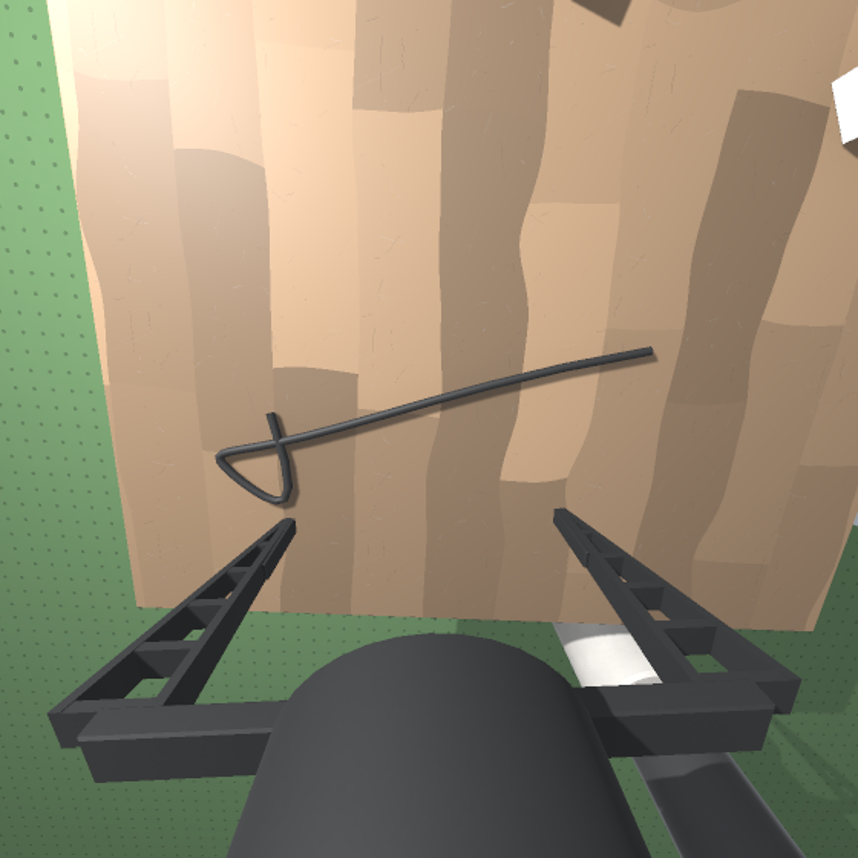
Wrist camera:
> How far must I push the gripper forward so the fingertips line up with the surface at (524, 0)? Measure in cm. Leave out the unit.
13.3
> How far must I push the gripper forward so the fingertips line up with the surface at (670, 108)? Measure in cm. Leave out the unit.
13.1
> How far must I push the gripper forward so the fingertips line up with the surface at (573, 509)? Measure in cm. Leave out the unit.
12.1
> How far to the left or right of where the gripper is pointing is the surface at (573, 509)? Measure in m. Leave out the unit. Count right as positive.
+0.118
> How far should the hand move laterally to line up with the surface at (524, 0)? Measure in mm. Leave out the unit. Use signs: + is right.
+60
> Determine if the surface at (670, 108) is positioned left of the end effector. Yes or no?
no
